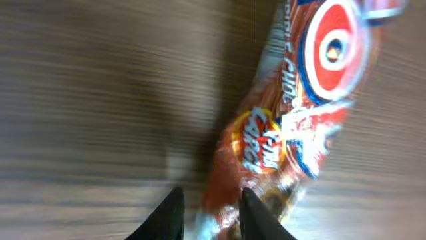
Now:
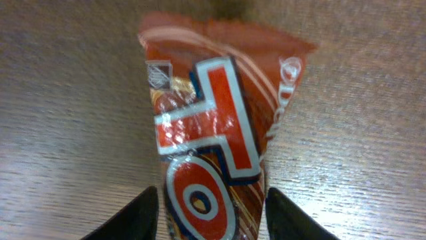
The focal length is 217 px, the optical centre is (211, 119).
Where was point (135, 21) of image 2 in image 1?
out of view
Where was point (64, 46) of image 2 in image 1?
out of view
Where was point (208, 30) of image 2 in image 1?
out of view
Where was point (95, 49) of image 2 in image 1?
out of view
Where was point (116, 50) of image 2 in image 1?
out of view
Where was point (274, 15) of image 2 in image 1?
out of view
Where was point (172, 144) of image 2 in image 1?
moved
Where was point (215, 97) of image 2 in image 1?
out of view
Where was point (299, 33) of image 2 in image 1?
out of view
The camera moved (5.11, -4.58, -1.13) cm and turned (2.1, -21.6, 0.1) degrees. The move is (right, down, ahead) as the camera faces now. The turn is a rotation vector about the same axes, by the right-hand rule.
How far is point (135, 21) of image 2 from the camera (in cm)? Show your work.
Match in image 1: out of view, so can't triangulate
Depth ≈ 8.7 cm
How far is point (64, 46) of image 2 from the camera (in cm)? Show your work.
Match in image 1: out of view, so can't triangulate
Depth ≈ 9.1 cm
